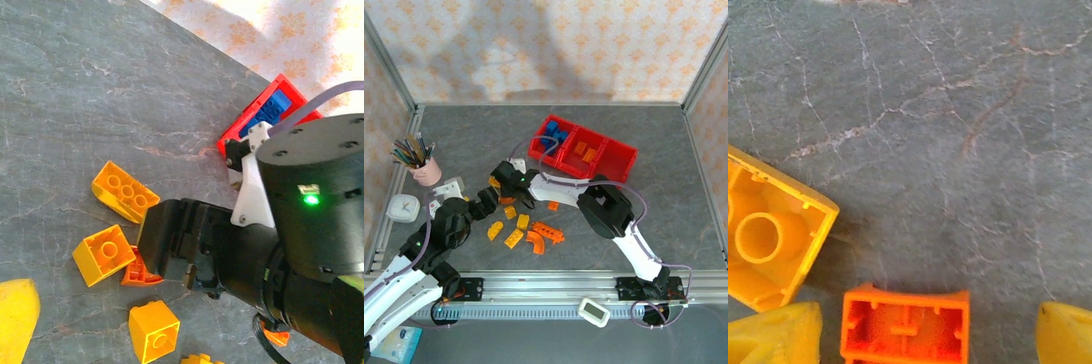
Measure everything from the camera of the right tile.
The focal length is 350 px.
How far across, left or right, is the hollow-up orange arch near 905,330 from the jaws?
With respect to the gripper tips, the lateral displacement of the hollow-up orange arch near 905,330 is 0.6 cm left.
